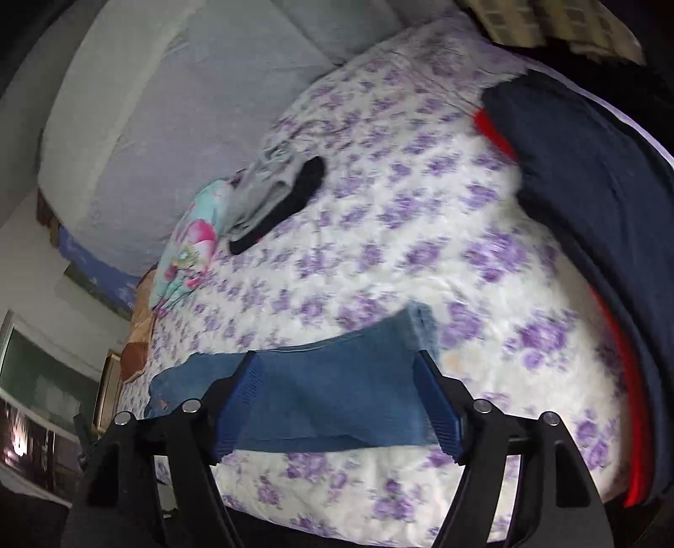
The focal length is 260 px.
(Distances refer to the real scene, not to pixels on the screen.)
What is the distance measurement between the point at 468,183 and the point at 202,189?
0.990 meters

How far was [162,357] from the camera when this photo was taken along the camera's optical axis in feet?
2.185

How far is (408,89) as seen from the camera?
485mm

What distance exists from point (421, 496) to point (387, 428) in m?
0.071

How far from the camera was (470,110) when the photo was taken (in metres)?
0.357

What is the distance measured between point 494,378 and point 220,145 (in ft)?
3.331

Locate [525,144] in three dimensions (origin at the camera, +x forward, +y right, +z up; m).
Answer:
(0.213, 0.219, 0.167)

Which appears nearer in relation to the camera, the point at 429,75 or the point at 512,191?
the point at 512,191

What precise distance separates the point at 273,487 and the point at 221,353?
11.45 inches

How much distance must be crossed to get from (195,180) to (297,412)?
38.71 inches

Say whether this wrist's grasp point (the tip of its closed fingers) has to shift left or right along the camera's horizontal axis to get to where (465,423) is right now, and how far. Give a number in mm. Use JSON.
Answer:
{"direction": "right", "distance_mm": 38}

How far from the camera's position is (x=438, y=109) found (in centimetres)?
42.0

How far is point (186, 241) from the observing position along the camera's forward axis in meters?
0.708

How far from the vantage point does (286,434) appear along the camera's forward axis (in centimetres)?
25.3

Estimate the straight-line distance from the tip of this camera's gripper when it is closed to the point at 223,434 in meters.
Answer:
0.075

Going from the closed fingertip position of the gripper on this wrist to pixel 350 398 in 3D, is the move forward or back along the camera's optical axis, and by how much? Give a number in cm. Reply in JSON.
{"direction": "forward", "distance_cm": 10.2}

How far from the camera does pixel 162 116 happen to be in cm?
62.1

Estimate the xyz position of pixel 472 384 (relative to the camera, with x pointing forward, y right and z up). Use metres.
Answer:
(0.181, 0.109, -0.081)

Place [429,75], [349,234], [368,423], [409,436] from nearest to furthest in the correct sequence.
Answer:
[409,436] < [368,423] < [349,234] < [429,75]

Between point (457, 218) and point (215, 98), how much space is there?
0.847m

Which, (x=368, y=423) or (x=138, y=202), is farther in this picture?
(x=138, y=202)

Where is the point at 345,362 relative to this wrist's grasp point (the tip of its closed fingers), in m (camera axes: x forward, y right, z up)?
(0.129, 0.004, -0.043)

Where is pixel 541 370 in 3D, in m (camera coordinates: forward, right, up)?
(0.148, 0.156, -0.066)

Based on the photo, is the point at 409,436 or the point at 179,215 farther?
the point at 179,215

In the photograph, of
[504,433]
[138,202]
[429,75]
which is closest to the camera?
[504,433]

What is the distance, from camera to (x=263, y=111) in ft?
2.190

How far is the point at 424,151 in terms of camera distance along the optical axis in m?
0.373
